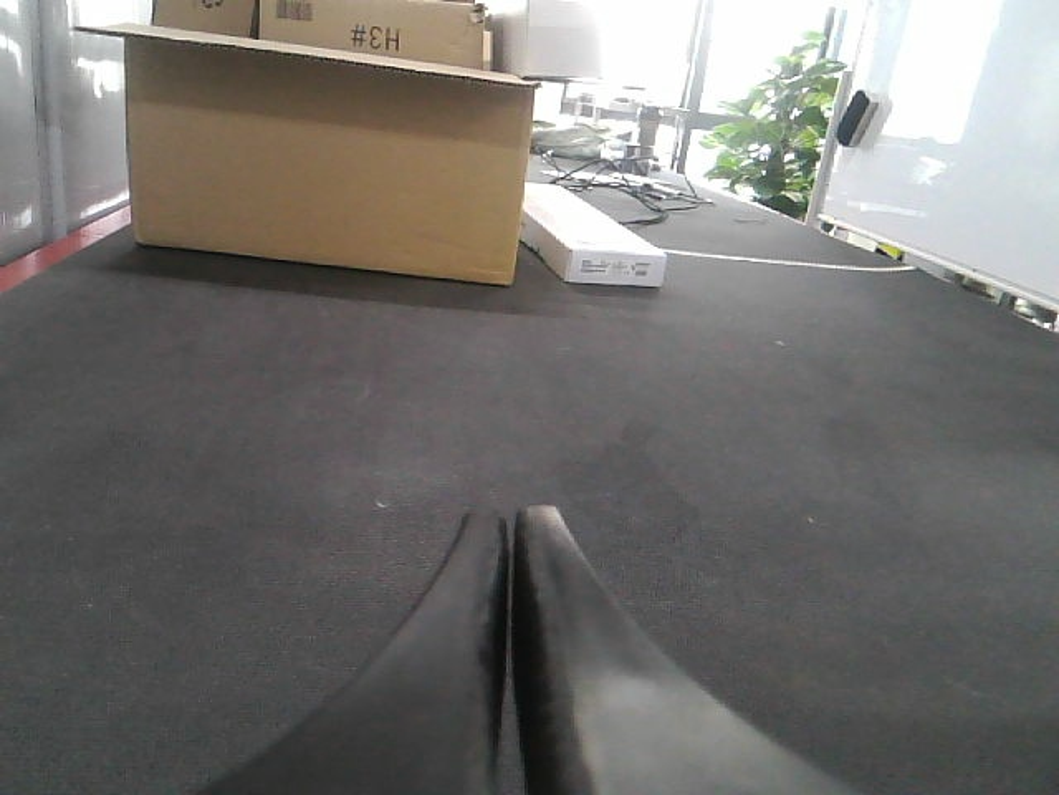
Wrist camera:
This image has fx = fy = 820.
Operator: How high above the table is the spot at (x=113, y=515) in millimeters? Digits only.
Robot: 0
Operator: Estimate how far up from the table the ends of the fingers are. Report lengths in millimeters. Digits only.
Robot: 184
